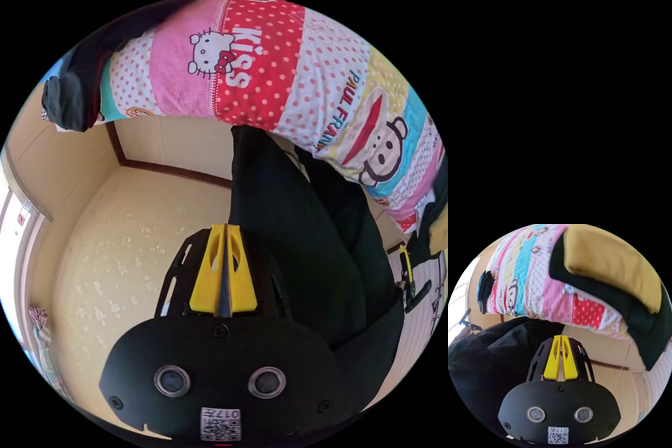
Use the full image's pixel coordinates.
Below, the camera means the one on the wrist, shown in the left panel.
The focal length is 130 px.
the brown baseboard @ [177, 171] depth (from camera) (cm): 112
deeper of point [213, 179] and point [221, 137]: point [213, 179]
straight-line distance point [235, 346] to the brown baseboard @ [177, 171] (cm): 131
